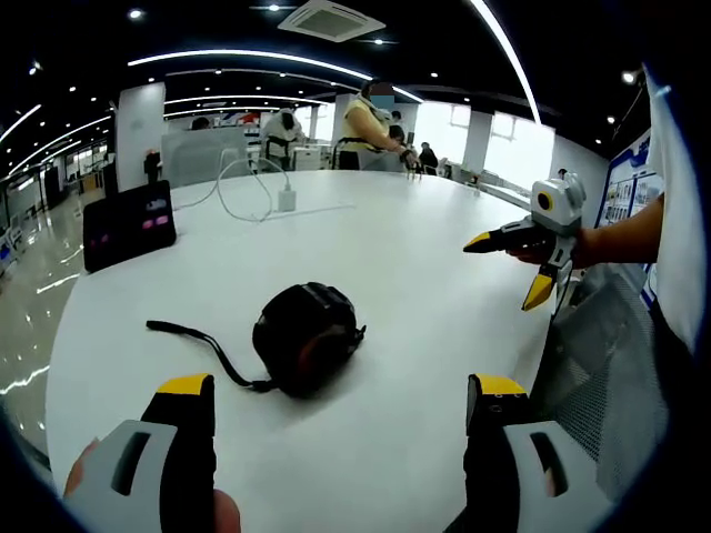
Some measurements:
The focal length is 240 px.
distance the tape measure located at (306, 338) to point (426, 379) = 14.3 cm
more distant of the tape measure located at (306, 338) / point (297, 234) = point (297, 234)
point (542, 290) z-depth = 19.8 cm
